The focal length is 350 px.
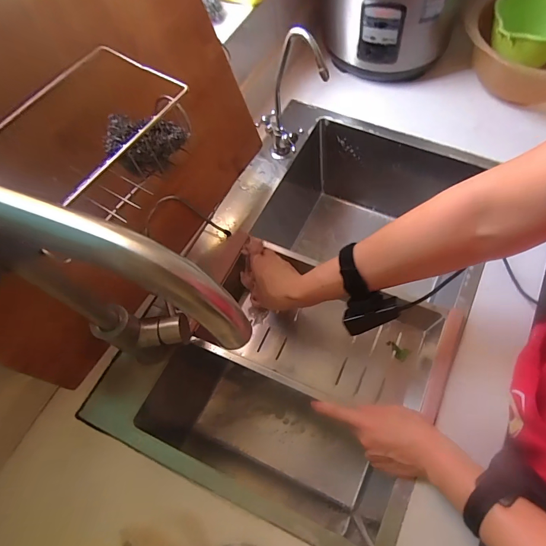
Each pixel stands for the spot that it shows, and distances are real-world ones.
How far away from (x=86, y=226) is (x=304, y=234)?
2.247 feet

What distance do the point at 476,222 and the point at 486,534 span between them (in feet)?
0.96

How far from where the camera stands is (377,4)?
0.62m

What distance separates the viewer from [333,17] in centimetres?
70.6

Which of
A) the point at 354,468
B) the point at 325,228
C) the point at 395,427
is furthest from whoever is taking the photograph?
the point at 325,228

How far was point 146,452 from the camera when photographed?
17.72 inches

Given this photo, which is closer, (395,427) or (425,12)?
(395,427)

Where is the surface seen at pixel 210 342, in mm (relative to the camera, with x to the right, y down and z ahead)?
(-88, 106, 513)

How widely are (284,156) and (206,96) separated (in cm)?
20.7

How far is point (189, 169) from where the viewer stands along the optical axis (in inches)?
19.45

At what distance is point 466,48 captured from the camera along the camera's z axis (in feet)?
2.22

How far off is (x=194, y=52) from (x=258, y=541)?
601mm

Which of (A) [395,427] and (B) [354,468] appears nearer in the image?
(A) [395,427]

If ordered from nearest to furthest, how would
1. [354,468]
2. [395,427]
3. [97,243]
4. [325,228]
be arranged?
[97,243], [395,427], [354,468], [325,228]

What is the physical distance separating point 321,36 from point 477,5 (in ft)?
1.02

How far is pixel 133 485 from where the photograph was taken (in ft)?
1.47

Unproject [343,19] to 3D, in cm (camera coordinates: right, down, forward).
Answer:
(13.5, -45.3, 67.9)

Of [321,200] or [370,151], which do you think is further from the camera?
[321,200]

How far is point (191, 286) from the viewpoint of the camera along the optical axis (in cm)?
17.7

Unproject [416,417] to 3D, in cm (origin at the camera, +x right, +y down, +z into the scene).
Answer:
(18.5, 18.5, 40.4)

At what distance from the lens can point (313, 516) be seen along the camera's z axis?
0.53 meters

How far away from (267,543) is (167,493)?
0.14m

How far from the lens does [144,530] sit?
1.293 feet
